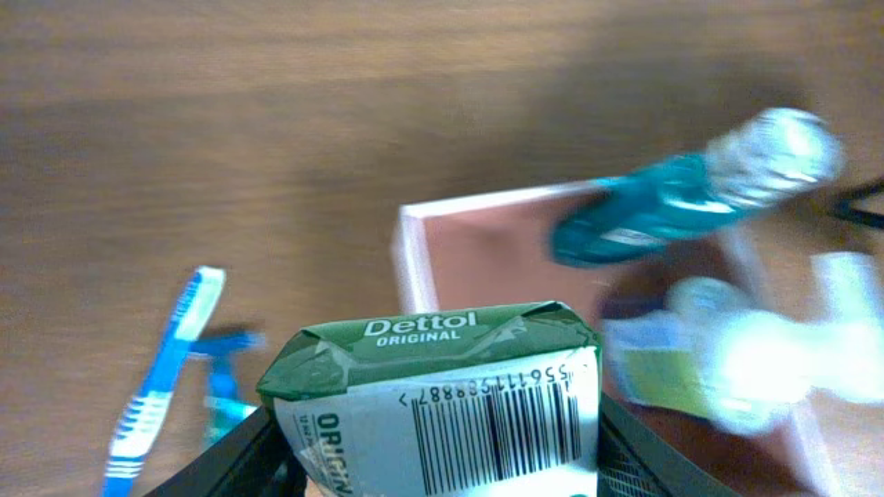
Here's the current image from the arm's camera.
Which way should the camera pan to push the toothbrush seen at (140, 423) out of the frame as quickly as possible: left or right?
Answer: right
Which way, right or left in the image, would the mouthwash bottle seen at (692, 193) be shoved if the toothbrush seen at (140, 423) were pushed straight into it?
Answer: right
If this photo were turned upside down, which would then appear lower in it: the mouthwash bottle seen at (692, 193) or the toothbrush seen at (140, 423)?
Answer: the mouthwash bottle
